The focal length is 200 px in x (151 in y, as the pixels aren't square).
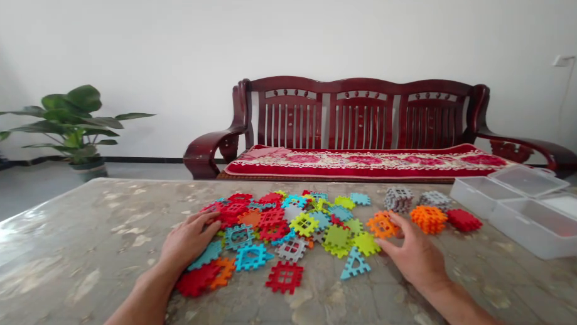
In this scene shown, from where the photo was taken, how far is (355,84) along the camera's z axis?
1.209m

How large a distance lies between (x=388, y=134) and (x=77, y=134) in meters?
2.127

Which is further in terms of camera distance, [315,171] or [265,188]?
[315,171]

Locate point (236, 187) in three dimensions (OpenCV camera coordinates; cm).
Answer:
(-15.8, 9.9, 67.2)

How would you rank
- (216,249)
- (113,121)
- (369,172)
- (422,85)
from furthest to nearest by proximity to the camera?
(113,121) > (422,85) > (369,172) > (216,249)

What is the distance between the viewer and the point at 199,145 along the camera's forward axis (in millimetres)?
993

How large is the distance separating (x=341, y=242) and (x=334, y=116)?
111.0 cm

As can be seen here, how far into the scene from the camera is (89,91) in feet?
4.382

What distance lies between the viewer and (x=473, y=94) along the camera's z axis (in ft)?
3.635

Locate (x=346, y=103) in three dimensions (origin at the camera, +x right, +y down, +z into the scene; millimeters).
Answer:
(399, -542, 1271)

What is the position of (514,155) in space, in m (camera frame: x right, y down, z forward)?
(1.296, -0.045, 0.968)

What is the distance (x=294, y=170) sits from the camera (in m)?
0.989

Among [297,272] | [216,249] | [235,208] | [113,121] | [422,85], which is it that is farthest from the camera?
[113,121]

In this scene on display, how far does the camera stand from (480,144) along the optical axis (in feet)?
3.910

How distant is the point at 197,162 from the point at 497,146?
1.720 meters

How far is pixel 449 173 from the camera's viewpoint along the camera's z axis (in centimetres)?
89.3

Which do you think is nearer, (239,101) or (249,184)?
(249,184)

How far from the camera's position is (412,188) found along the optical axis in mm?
601

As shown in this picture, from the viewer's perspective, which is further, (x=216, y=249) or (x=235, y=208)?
(x=235, y=208)

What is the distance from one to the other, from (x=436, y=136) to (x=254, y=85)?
138.7cm

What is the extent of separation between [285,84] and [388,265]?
1295mm

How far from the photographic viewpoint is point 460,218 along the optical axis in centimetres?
43.9

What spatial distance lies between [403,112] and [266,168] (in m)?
1.067
